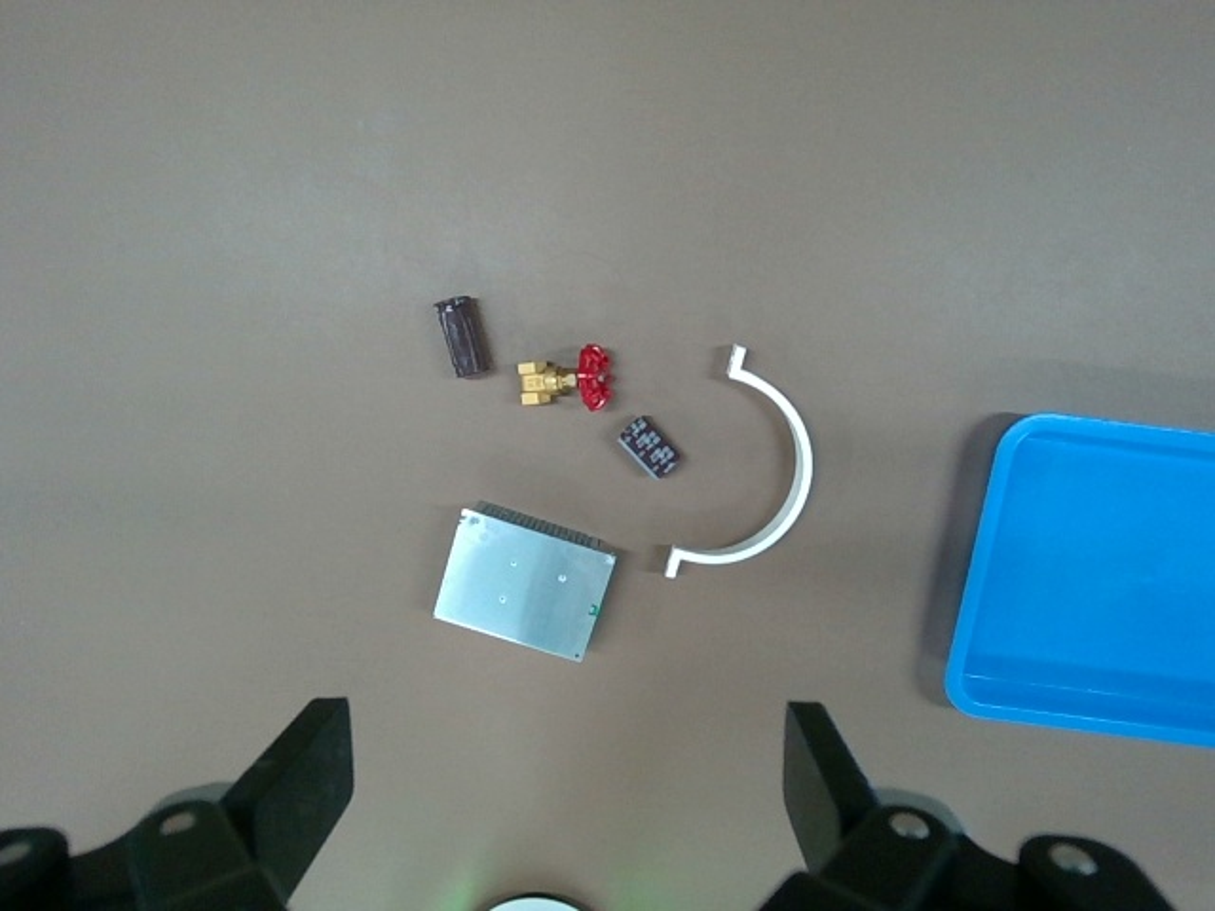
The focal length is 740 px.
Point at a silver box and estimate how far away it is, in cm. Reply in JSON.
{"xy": [524, 579], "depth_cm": 60.2}
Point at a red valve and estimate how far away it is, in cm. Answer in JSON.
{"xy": [593, 361], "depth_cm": 57.0}
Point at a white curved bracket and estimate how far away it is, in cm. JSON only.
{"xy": [803, 456], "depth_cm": 59.2}
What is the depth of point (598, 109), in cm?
57.0
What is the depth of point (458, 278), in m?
0.596
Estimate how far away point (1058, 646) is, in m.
0.639
